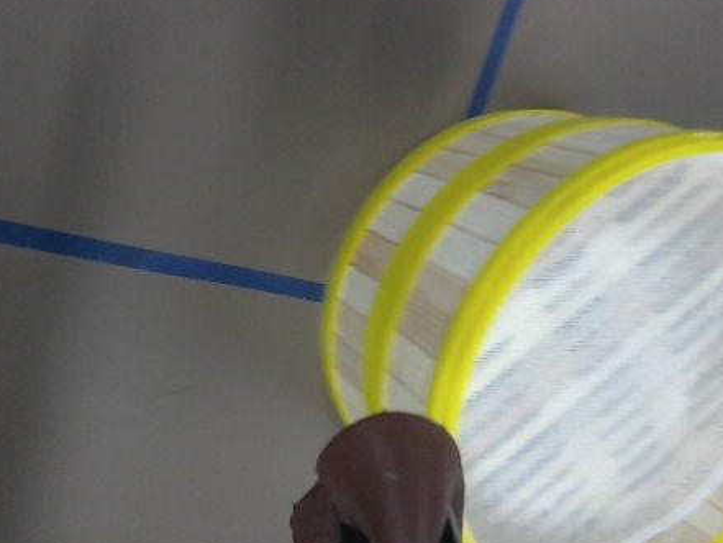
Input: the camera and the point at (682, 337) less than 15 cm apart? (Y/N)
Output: N
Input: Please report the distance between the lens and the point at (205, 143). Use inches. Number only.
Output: 13.4
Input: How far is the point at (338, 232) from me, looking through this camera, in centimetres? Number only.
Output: 37.8
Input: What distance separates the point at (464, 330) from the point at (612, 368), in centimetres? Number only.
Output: 12.2
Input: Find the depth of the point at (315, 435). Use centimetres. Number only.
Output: 40.7
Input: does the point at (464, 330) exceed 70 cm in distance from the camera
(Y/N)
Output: N
